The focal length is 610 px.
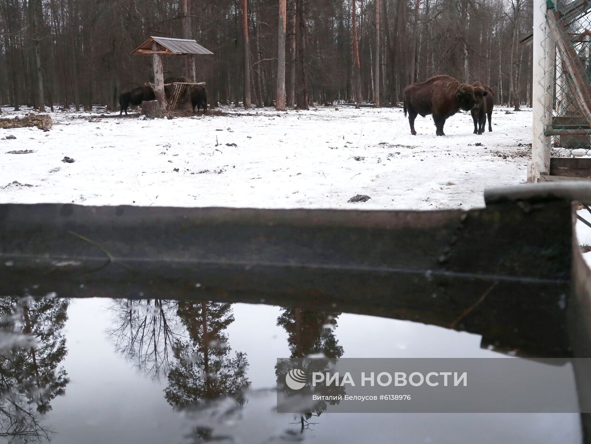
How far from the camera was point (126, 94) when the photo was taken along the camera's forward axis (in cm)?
2070

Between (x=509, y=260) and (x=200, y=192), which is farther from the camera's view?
(x=200, y=192)

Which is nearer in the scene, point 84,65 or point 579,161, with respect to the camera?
point 579,161

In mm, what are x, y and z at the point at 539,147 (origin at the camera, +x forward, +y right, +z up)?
(5573, 2215, 673)

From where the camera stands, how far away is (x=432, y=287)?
3.03 metres

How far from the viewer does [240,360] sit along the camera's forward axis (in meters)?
2.46

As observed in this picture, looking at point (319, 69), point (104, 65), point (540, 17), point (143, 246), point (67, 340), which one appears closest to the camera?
point (67, 340)

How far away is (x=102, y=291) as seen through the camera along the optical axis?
10.8 ft

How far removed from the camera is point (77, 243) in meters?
3.54

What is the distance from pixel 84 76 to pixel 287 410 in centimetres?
2838

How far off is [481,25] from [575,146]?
34.5 meters

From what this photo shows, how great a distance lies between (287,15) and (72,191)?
21.9 m

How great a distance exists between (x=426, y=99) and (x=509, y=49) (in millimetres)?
29048

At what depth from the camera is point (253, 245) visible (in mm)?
3291

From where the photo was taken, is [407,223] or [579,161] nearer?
[407,223]

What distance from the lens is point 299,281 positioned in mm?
3218

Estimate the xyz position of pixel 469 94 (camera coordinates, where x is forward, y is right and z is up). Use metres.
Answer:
(13.01, 3.70, 2.71)

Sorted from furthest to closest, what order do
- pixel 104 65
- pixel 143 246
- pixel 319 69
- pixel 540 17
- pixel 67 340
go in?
pixel 319 69 → pixel 104 65 → pixel 540 17 → pixel 143 246 → pixel 67 340

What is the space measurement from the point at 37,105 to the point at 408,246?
3232cm

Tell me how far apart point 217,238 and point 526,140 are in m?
9.74

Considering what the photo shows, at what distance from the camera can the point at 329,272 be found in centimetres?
324

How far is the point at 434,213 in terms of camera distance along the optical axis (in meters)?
2.94

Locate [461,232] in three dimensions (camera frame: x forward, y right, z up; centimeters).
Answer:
(289, 79, -5)
